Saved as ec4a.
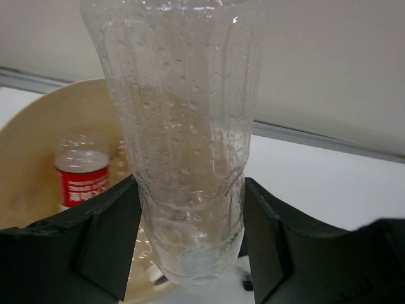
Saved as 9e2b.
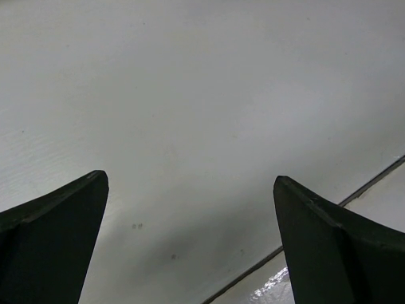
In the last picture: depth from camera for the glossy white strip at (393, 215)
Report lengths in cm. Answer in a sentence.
The z-distance from the camera to the glossy white strip at (393, 215) is 32.7 cm.
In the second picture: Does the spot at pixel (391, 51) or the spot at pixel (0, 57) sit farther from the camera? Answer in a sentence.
Between the spot at pixel (391, 51) and the spot at pixel (0, 57), the one lying at greater depth is the spot at pixel (391, 51).
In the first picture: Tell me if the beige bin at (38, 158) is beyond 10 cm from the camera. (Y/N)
Y
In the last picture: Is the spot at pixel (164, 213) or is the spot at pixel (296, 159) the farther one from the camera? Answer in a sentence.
Between the spot at pixel (164, 213) and the spot at pixel (296, 159), the object deeper in the scene is the spot at pixel (296, 159).
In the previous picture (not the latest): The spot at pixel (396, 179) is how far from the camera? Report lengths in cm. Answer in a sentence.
The distance from the camera to the spot at pixel (396, 179) is 66.0 cm.
